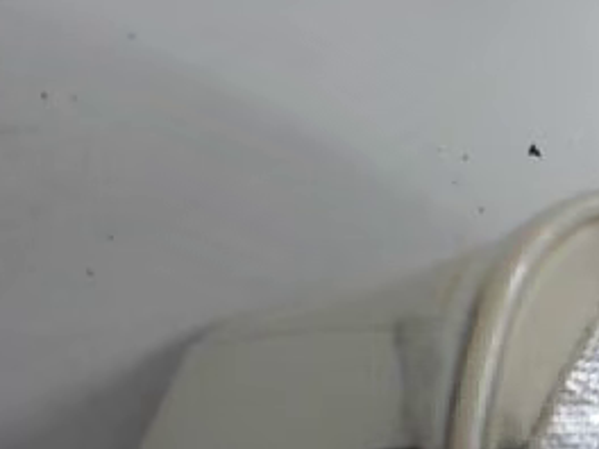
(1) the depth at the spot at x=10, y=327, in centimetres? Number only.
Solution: 25.1
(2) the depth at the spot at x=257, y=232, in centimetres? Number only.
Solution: 26.9
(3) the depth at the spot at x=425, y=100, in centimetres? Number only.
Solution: 28.7
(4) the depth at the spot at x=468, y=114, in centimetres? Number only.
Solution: 29.0
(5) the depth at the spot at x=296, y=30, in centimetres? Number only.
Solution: 28.1
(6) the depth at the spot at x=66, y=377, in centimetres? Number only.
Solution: 25.2
